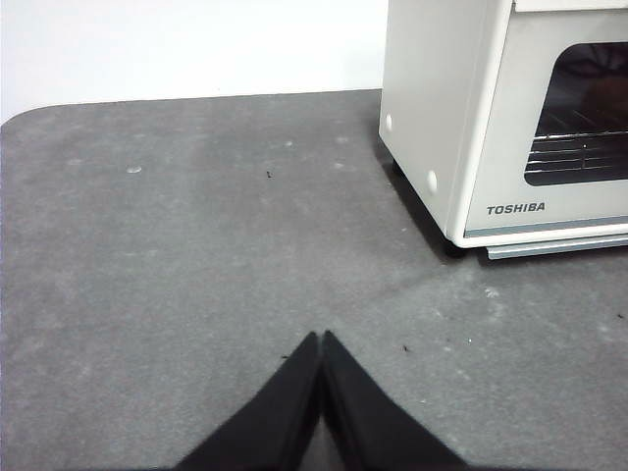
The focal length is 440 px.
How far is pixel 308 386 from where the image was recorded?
0.10 m

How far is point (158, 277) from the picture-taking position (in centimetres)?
33.7

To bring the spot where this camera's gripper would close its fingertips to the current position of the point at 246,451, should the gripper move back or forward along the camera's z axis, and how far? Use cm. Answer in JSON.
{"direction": "back", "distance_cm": 5.3}

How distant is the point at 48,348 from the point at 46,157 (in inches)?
13.01

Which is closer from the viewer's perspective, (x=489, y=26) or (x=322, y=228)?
(x=489, y=26)

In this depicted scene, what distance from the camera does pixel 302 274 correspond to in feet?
1.10

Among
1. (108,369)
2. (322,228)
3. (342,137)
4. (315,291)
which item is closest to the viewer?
(108,369)

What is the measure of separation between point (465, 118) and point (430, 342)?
14.3 centimetres

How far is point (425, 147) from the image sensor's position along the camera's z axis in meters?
0.35

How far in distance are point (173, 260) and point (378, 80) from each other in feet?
1.69

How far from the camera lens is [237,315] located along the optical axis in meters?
0.30

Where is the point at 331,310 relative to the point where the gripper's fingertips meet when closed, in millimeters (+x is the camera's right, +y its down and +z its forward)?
(6, 21, 180)

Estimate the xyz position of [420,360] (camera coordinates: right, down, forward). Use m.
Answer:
(0.059, 0.075, 0.268)

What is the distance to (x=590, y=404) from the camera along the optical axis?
0.789 ft

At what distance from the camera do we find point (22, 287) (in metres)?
0.33

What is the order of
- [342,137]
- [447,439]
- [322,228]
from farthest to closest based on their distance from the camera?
[342,137]
[322,228]
[447,439]

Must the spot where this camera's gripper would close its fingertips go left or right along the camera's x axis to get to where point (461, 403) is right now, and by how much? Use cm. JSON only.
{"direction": "right", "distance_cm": 7.5}

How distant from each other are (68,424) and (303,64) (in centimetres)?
60.3

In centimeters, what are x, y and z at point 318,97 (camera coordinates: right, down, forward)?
(-0.5, -21.9, 70.5)

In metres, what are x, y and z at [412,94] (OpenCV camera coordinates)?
(0.075, -0.117, 0.369)

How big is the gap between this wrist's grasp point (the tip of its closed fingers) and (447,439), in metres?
0.14

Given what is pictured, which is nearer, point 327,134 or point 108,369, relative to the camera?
point 108,369

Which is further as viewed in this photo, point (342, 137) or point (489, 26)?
point (342, 137)

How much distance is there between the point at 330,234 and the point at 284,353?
0.445 ft

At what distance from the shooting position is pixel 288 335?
0.937 ft

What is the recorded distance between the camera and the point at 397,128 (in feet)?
1.37

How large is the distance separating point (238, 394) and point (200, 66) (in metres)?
0.57
